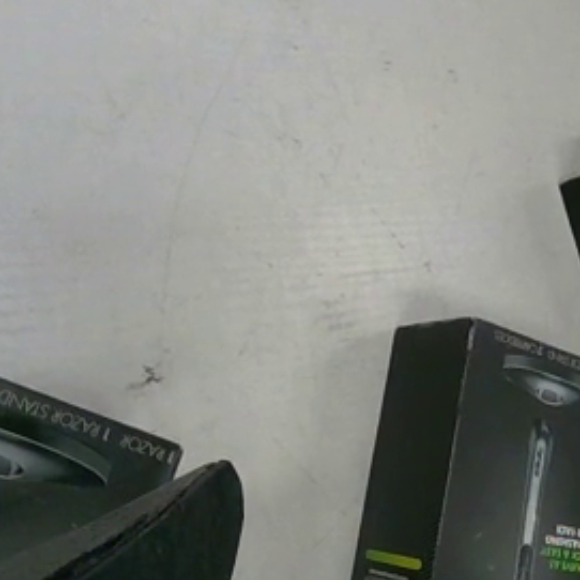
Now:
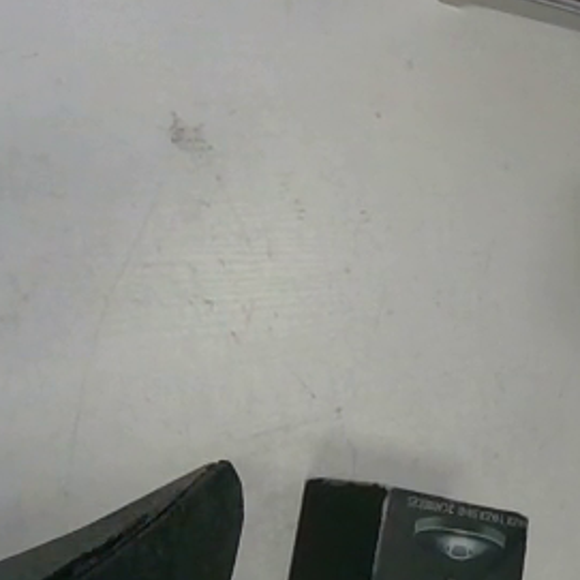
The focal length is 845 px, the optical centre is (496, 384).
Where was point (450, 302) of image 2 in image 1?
[541, 171]
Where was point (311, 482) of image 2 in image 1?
[400, 329]
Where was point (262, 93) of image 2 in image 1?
out of view
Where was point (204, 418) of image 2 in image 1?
[294, 254]
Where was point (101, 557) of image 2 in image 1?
on the gripper
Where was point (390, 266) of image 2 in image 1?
[479, 127]
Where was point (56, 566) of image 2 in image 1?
on the gripper
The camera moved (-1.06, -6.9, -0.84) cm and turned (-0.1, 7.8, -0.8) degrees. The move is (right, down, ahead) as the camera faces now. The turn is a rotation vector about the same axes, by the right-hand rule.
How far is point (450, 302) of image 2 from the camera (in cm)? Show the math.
In image 1: (541, 171)
Lens distortion: small
With the camera's turn undone = (541, 171) rotated by (0.1, -7.8, 0.8) degrees = (429, 169)
Shift in y = 169 - 302 = -133 px
Pixels from centre = 169 - 384 = -215 px
Depth = (focal length · move down - pixels from centre · move ahead) / shift = (845 · (-6.9) - (-215) · (-0.84)) / (-133) = (-5830.5 - 180.6) / (-133) = -6011.1 / (-133) = 45.2 cm
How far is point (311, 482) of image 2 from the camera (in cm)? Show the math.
In image 1: (400, 329)
Lens distortion: small
With the camera's turn undone = (400, 329) rotated by (0.1, -7.8, 0.8) degrees = (282, 324)
Shift in y = 324 - 482 = -158 px
Pixels from centre = 324 - 384 = -60 px
Depth = (focal length · move down - pixels from centre · move ahead) / shift = (845 · (-6.9) - (-60) · (-0.84)) / (-158) = (-5830.5 - 50.4) / (-158) = -5880.9 / (-158) = 37.2 cm
